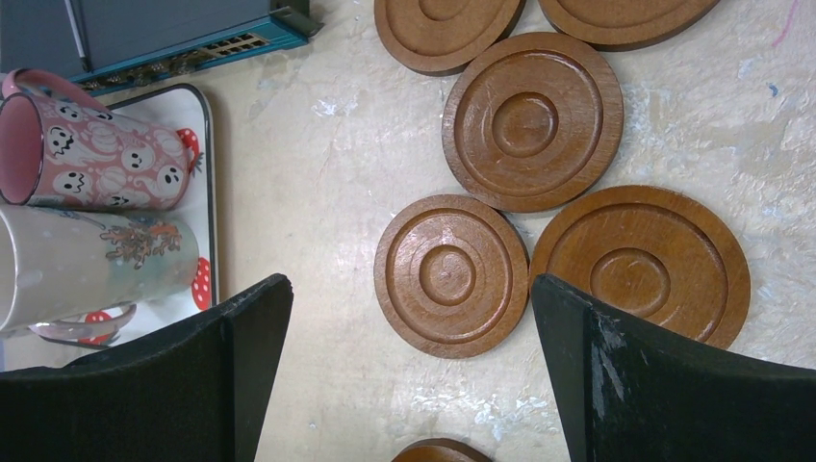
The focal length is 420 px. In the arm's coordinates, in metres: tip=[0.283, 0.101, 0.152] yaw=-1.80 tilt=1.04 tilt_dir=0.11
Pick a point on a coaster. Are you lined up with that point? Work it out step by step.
Coaster: pixel (534, 108)
Spot straight below the gripper: (512, 271)
Gap right in the image ≈ 0.016 m
Gap up in the image ≈ 0.100 m
Image right, in the arm's axes = (cos(yaw), sin(yaw)) = (cos(-1.80), sin(-1.80)) = (-0.227, -0.974)
Image up, in the arm's axes = (-sin(yaw), cos(yaw)) = (0.974, -0.227)
Move = gap right · image right + gap up · image up = 0.016 · (-0.227, -0.974) + 0.100 · (0.974, -0.227) = (0.094, -0.038) m
New position = tip + move = (0.283, 0.101) + (0.094, -0.038) = (0.377, 0.063) m
Distance to move = √(0.094² + (-0.038)²) = 0.101 m
Lined up (within 0.02 m)? 0.101 ≥ 0.02, so no
